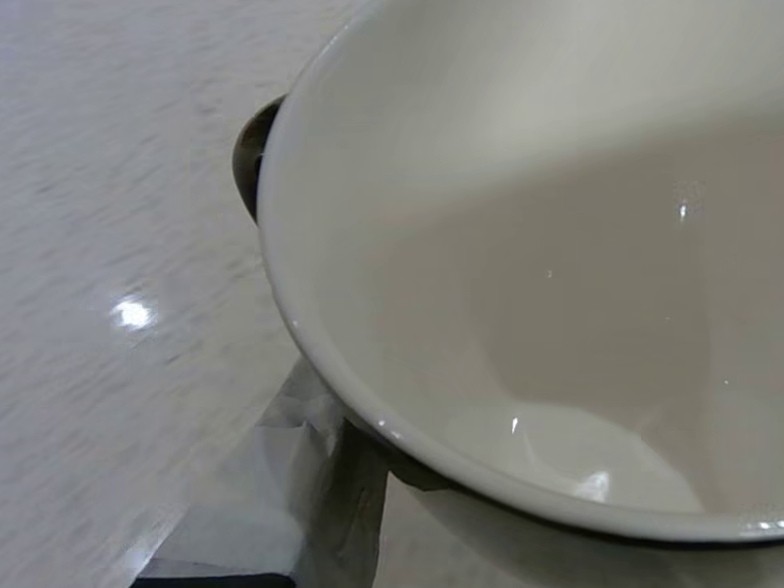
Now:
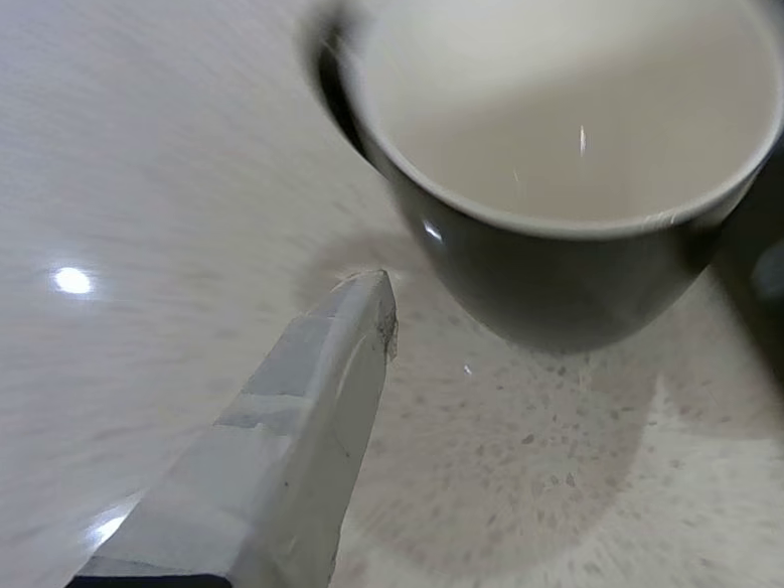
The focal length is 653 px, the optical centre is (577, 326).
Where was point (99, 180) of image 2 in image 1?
[146, 268]
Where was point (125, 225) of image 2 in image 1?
[174, 322]
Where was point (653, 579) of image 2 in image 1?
out of view
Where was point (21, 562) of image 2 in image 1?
out of view
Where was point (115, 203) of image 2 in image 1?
[163, 296]
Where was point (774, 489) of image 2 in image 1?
out of view
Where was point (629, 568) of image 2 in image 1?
out of view
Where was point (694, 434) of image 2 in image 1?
out of view
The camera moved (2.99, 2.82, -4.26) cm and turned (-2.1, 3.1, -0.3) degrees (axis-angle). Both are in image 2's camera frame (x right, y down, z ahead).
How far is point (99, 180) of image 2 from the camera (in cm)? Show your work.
In image 1: (146, 268)
Lens distortion: too large to triangulate
Depth by eye: about 24.7 cm
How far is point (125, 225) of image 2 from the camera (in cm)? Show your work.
In image 1: (174, 322)
Lens distortion: small
Without the rotation = (174, 322) rotated by (2.1, -3.1, 0.3) degrees = (123, 295)
Parallax in y = 295 - 225 = 70 px
Pixels from centre = 295 - 326 = -31 px
Depth = (focal length * move down - pixels from centre * move ahead) / parallax = (653 * 2.82 - (-31) * (-4.26)) / 70 = (1841.46 - 132.06) / 70 = 1709.4 / 70 = 24.4 cm
